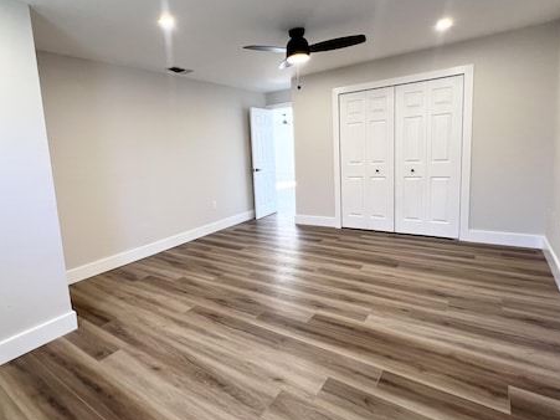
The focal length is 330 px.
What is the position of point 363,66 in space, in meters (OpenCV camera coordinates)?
(1.17, -2.10, 4.87)

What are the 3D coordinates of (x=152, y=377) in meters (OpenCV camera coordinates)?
(-0.83, 1.07, 2.05)

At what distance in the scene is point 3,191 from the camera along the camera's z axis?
6.66 ft

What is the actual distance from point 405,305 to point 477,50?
3.27 m

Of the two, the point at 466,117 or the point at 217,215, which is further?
the point at 217,215

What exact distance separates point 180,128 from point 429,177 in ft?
11.8

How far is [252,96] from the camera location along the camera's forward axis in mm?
6302

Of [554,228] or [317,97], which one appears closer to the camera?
[554,228]

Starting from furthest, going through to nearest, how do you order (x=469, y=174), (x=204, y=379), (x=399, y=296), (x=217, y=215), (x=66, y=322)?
(x=217, y=215) > (x=469, y=174) > (x=399, y=296) > (x=66, y=322) > (x=204, y=379)

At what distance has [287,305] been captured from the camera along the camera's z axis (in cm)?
298

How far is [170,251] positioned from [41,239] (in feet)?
7.57

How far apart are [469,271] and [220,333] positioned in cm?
268

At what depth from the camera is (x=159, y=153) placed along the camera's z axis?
4.44m

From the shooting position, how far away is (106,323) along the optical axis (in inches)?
104

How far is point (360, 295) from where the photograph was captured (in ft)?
10.4

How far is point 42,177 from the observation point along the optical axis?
2.24 meters

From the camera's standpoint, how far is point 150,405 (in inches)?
71.7

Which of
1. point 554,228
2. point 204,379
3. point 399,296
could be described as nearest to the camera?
point 204,379

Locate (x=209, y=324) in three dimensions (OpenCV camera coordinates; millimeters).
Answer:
(-599, 934, 2654)

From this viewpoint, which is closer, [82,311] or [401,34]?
[82,311]

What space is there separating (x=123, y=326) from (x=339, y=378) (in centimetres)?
174

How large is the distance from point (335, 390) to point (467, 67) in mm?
4111

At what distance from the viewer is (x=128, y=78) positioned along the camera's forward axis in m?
3.92
